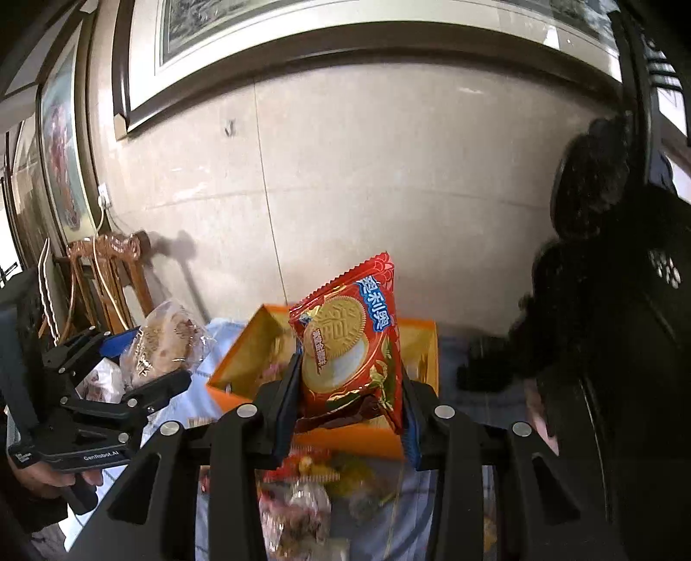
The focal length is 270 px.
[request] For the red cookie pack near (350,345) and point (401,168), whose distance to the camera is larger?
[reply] Point (401,168), it's more distant.
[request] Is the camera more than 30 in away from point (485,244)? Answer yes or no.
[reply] No.
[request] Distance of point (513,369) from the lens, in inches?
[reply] Somewhere near 15.4 in.
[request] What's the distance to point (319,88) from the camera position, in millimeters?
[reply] Maybe 312 mm.
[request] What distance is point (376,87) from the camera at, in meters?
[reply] Close to 0.295 m.
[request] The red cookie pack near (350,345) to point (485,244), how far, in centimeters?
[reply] Somewhere around 37.1 cm.
